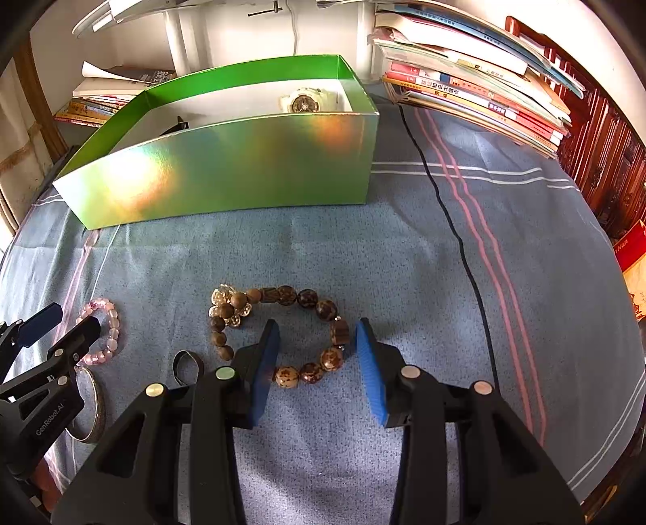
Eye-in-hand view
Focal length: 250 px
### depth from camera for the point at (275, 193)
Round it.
16 cm

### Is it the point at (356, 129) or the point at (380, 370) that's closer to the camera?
the point at (380, 370)

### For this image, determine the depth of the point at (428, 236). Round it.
16 cm

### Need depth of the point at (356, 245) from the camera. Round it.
16 cm

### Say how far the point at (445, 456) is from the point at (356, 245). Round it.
13 cm

